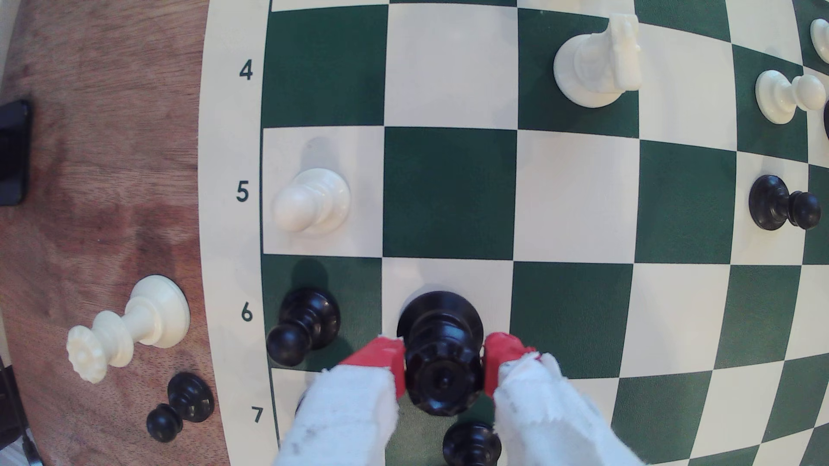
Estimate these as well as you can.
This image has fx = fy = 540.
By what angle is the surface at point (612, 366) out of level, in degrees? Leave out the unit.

0

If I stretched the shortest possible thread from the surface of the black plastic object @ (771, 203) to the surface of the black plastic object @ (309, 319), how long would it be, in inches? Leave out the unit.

5

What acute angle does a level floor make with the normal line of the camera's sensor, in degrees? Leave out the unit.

81

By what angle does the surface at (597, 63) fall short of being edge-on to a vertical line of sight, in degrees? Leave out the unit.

15

